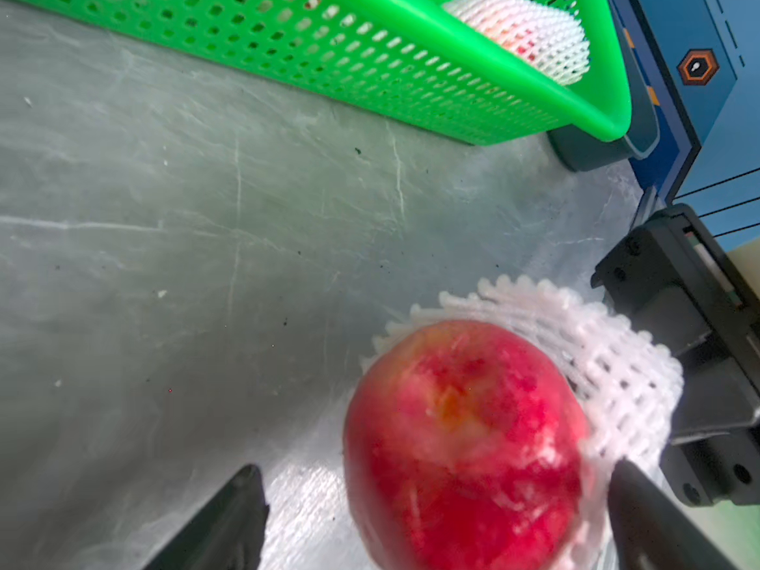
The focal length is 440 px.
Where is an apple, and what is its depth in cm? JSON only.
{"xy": [464, 431], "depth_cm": 8.9}
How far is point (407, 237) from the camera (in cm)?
24.8
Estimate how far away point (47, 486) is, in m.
0.119
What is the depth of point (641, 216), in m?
0.583
